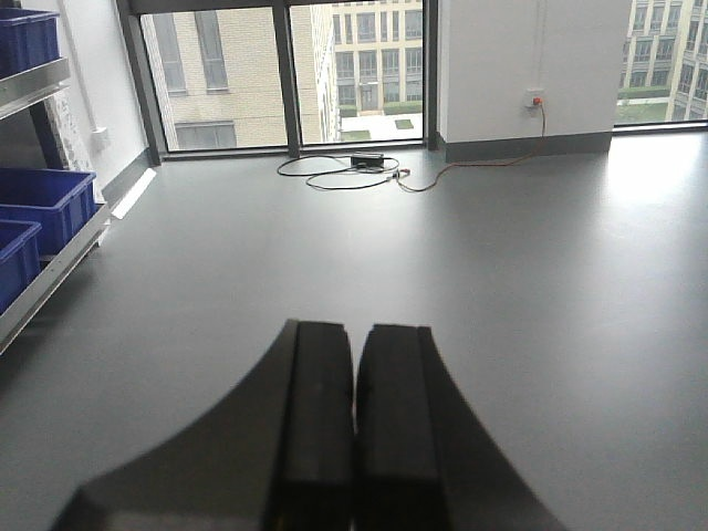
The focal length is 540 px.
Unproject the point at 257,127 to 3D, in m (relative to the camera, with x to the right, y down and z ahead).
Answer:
(-0.508, -0.670, 3.249)

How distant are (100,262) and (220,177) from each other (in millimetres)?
976

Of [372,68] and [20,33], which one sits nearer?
[20,33]

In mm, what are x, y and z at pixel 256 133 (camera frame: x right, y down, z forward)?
(-516, -639, 3262)

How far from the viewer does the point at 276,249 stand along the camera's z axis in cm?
217.9

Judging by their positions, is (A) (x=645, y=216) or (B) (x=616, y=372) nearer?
(B) (x=616, y=372)

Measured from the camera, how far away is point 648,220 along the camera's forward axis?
7.131 ft

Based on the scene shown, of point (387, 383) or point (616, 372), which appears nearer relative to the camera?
point (387, 383)

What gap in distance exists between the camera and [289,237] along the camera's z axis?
7.468ft

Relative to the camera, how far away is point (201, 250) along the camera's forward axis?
2.23 m

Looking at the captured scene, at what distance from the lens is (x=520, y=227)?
220.1cm

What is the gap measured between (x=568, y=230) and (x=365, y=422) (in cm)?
224.1

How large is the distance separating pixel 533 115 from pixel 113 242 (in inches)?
85.28

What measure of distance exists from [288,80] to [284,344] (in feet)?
10.21

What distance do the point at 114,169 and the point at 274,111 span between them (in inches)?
37.93

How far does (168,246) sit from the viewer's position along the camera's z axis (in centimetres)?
227.8

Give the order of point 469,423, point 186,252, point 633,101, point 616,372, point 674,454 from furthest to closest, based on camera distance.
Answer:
point 633,101
point 186,252
point 616,372
point 674,454
point 469,423

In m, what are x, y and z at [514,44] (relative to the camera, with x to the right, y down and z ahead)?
(0.863, -0.981, 2.758)

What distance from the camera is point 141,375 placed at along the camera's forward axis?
1.54 m

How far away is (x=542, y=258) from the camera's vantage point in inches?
77.80

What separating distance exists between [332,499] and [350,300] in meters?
1.74

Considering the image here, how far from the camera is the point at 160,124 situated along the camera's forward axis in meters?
3.24

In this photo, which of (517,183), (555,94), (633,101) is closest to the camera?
(517,183)
